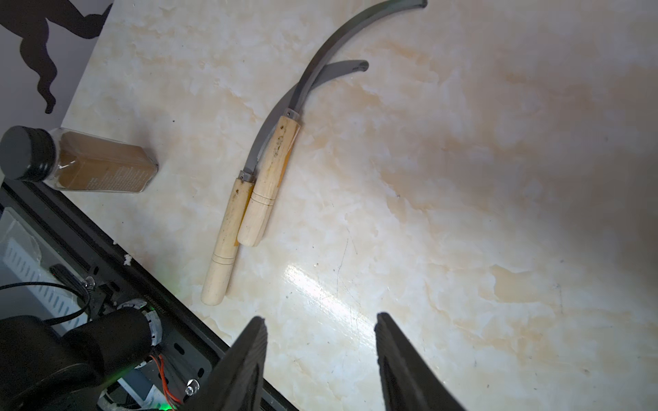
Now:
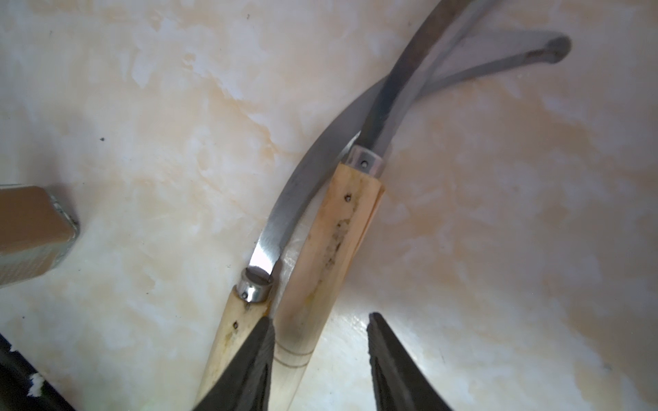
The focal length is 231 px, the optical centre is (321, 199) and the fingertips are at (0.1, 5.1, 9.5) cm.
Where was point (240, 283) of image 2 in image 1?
[239, 174]
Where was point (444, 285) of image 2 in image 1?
[331, 170]
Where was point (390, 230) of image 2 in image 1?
[307, 147]
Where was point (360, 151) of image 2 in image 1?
[288, 110]
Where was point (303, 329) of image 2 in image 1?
[265, 185]
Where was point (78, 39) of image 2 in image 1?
[164, 75]
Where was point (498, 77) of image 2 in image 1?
[343, 78]
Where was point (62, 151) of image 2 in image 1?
[152, 129]
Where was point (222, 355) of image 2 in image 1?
[231, 205]
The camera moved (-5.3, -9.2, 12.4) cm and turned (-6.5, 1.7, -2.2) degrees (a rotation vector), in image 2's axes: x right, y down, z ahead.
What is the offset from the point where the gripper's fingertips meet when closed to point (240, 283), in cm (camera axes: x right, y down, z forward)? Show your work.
Match in image 1: (239, 174)
Lens distortion: small
With the camera's turn undone = (239, 174) rotated by (6.5, -1.7, 2.2) degrees = (231, 143)
Disparity in y = 143 − 283 = -140 px
Pixels from centre = 143 − 199 = -56 px
Depth = (focal length × move down − pixels from centre × move ahead) / disparity = (231 × (-9.2) − (-56) × 12.4) / (-140) = (-2125.2 − (-694.4)) / (-140) = -1430.8 / (-140) = 10.2 cm
Right of the camera ≈ -3.6 cm
Down from the camera ≈ 3.5 cm
From the fingertips = (right, down, depth) − fingertips = (-3.6, 3.5, 10.2) − (0.1, 5.1, 9.5) = (-3.7, -1.6, 0.7) cm
Between the fingers? maybe
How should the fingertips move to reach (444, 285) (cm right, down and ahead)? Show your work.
Match in image 1: (331, 170)
Lens distortion: small
With the camera's turn undone = (331, 170) rotated by (6.5, -1.7, 2.2) degrees = (326, 143)
Disparity in y = 143 − 285 = -142 px
Pixels from centre = 143 − 199 = -56 px
Depth = (focal length × move down − pixels from centre × move ahead) / disparity = (231 × (-9.2) − (-56) × 12.4) / (-142) = (-2125.2 − (-694.4)) / (-142) = -1430.8 / (-142) = 10.1 cm
Right of the camera ≈ 5.4 cm
Down from the camera ≈ 3.5 cm
From the fingertips = (right, down, depth) − fingertips = (5.4, 3.5, 10.1) − (0.1, 5.1, 9.5) = (5.3, -1.6, 0.6) cm
Between the fingers? no
